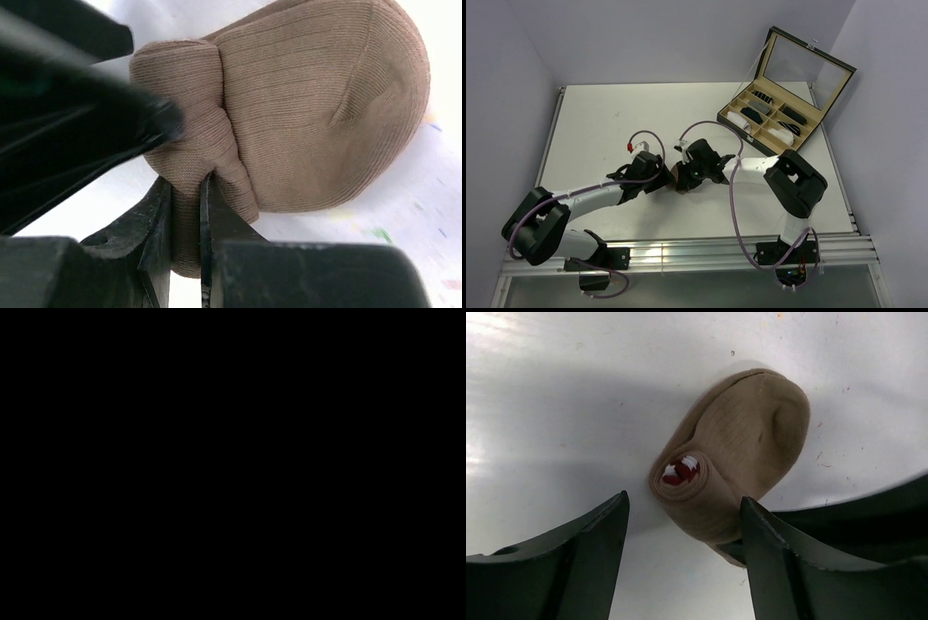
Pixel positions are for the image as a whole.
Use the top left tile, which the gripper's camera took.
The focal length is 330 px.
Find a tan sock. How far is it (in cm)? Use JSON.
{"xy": [320, 99], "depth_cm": 12.4}
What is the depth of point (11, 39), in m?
0.07
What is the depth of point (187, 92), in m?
0.12
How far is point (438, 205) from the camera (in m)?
0.12
